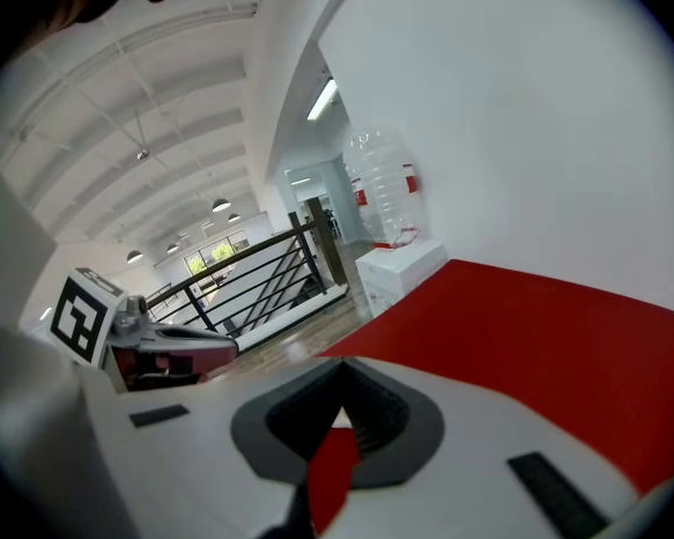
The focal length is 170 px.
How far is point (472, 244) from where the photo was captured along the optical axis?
0.555 metres

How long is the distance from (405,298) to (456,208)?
383 millimetres

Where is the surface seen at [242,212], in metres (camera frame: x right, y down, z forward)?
(-3.014, -1.829, 5.024)

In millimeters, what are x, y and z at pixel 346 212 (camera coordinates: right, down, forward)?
(267, -1659, 4906)

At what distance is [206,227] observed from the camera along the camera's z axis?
184.22 inches

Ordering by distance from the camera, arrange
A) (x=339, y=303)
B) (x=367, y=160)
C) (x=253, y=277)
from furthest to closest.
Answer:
(x=253, y=277) > (x=339, y=303) > (x=367, y=160)

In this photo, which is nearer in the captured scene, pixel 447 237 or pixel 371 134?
pixel 371 134

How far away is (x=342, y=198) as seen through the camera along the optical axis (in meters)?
4.771

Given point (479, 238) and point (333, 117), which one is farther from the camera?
point (333, 117)

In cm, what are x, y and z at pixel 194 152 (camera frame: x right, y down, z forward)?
(-339.3, -281.7, 301.7)

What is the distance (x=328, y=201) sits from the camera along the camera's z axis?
187.56 inches

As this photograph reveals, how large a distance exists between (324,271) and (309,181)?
2.945m

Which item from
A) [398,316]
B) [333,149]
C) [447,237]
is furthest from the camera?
[333,149]

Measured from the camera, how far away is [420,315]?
18.32 inches

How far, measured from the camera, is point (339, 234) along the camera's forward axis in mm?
5362

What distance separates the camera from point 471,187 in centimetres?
46.6

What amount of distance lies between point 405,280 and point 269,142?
250.7cm

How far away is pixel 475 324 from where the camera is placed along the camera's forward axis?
1.160 ft

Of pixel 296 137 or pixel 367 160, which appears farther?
pixel 296 137

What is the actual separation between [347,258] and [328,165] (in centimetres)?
268.5

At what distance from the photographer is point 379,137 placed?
19.61 inches

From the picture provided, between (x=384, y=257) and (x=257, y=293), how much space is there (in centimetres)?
252.6

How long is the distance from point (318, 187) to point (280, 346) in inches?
168.77
